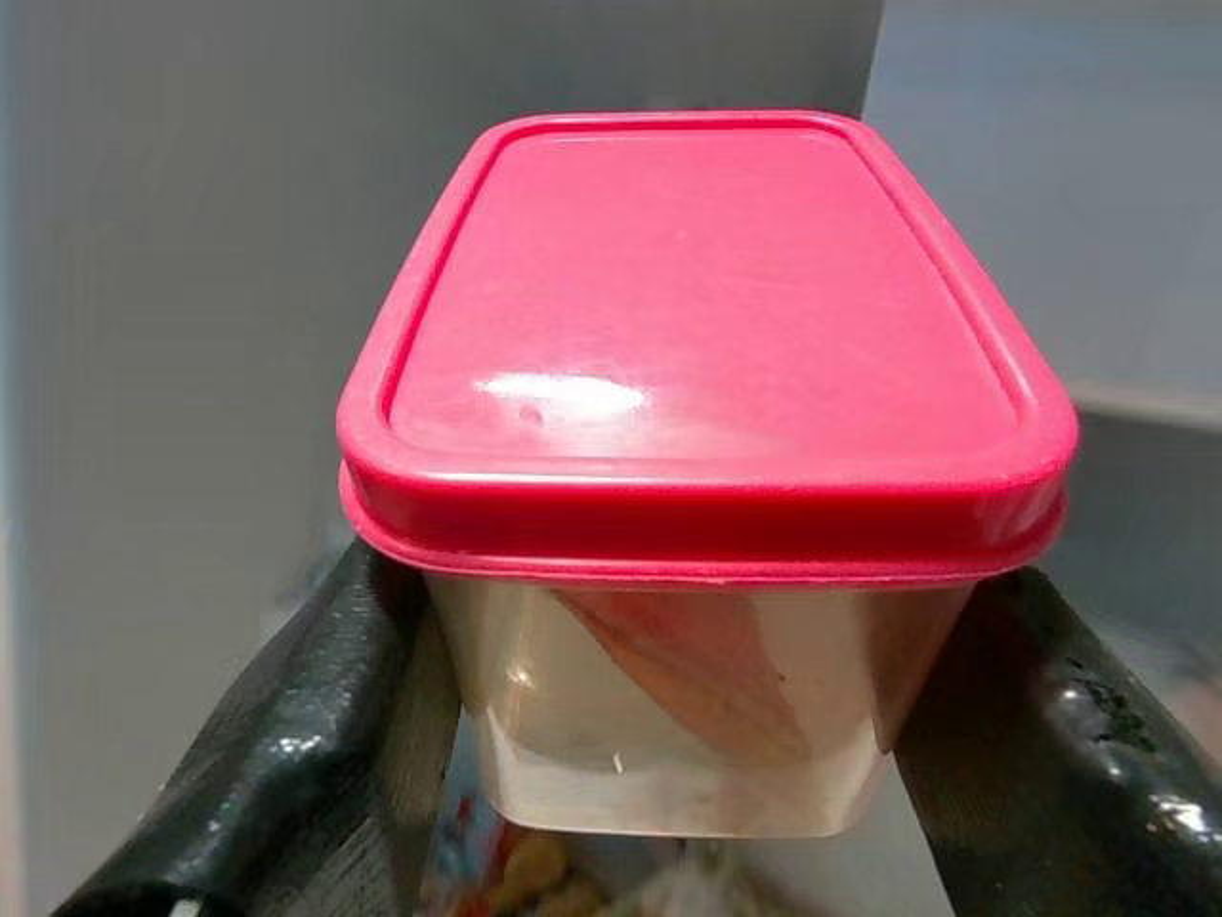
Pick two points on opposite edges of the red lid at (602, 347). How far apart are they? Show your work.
True span ≈ 6.0 cm
Edges: (365, 347), (1033, 347)
Apparent span = 1033 − 365 = 668 px
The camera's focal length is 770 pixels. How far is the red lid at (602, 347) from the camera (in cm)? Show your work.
Depth = focal length × true span / apparent span = 770 × 6.0 / 668 = 6.9 cm
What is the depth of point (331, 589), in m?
0.067
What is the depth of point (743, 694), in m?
0.077
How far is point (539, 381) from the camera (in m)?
0.068
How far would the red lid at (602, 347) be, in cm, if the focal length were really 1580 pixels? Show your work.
Depth = focal length × true span / apparent span = 1580 × 6.0 / 668 = 14.2 cm
